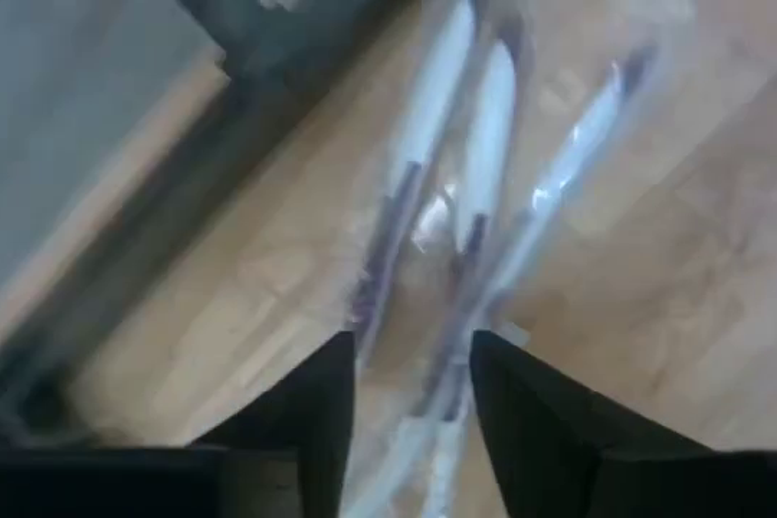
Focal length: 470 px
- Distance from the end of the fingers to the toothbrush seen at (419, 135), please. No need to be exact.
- 67 millimetres
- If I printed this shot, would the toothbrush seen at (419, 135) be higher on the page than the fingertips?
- yes
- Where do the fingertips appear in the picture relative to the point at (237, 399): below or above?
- above
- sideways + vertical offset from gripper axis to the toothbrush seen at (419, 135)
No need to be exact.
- 2 millimetres right, then 43 millimetres up
